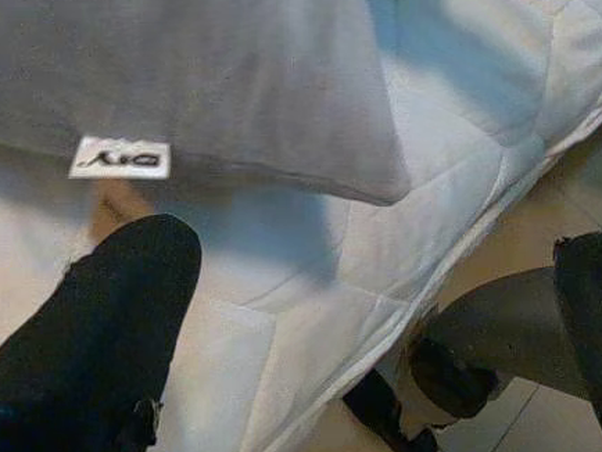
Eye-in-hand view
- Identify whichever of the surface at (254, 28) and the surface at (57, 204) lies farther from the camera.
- The surface at (57, 204).
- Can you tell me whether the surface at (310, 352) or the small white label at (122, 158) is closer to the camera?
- The small white label at (122, 158).
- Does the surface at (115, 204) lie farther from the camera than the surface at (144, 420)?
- Yep.
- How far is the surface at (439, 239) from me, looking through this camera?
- Around 32.7 centimeters.
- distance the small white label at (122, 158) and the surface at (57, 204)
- Around 9.0 centimeters.
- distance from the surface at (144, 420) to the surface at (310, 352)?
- Around 20.3 centimeters.
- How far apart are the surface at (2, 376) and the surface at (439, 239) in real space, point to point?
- Around 28.7 centimeters.
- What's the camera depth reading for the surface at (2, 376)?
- Around 6.2 centimeters.
